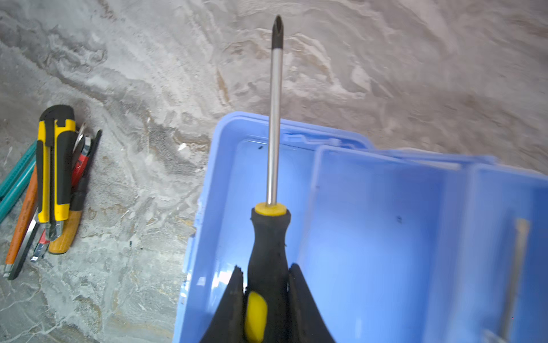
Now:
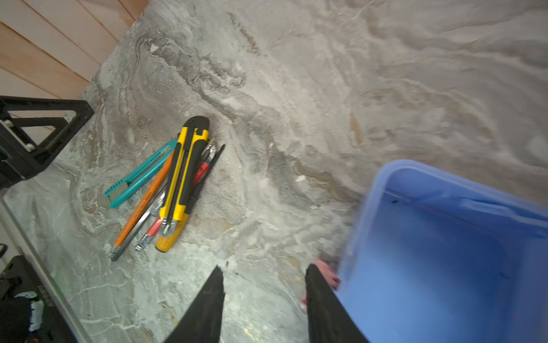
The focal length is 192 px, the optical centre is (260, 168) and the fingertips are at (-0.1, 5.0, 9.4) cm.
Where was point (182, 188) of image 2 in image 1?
[57, 187]
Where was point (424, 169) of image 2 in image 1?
[248, 117]
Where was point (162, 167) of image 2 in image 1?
[34, 170]
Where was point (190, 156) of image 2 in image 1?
[57, 152]
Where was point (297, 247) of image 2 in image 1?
[190, 209]
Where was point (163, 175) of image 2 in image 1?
[37, 178]
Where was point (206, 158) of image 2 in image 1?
[82, 149]
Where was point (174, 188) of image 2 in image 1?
[48, 190]
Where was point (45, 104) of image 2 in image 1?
out of view
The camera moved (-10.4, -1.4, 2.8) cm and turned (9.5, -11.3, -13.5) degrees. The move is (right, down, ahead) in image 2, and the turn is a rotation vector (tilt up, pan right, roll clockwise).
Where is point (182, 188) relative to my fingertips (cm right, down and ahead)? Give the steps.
Same point in image 1: (57, 187)
Lens distortion: small
With the camera's turn undone = (57, 187) rotated by (-9.5, 11.3, 13.5) degrees = (120, 177)
Parallax in x = 120 - 182 = -62 px
Pixels from centre = 120 - 260 = -140 px
Depth = (focal length · move right - pixels from centre · move ahead) / parallax = (192 · (-10.4) - (-140) · 2.8) / (-62) = (-1996.8 - (-392)) / (-62) = -1604.8 / (-62) = 25.9 cm
Right of the camera = (x - centre x) · depth / focal length = (182 - 260) · 25.9 / 192 = -10.5 cm
Down from the camera = (y - centre y) · depth / focal length = (188 - 168) · 25.9 / 192 = 2.7 cm
From the fingertips = (right, down, depth) - fingertips = (-10.5, 2.7, 25.9) - (-0.1, 5.0, 9.4) = (-10.4, -2.3, 16.5) cm
If I closed now, would that point be between the fingertips? no
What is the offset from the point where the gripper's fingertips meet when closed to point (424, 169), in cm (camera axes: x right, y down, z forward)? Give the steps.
Same point in image 1: (248, 117)
Lens distortion: small
With the camera's turn undone = (248, 117) rotated by (-9.5, 11.3, 13.5) degrees = (294, 152)
Parallax in x = 294 - 424 = -130 px
Pixels from centre = 294 - 260 = 34 px
Depth = (focal length · move right - pixels from centre · move ahead) / parallax = (192 · (-10.4) - 34 · 2.8) / (-130) = (-1996.8 - 95.2) / (-130) = -2092 / (-130) = 16.1 cm
Right of the camera ≈ 13.9 cm
Down from the camera ≈ 0.1 cm
From the fingertips = (right, down, depth) - fingertips = (13.9, 0.1, 16.1) - (-0.1, 5.0, 9.4) = (14.0, -4.9, 6.7) cm
If I closed now, would that point be between the fingertips? no
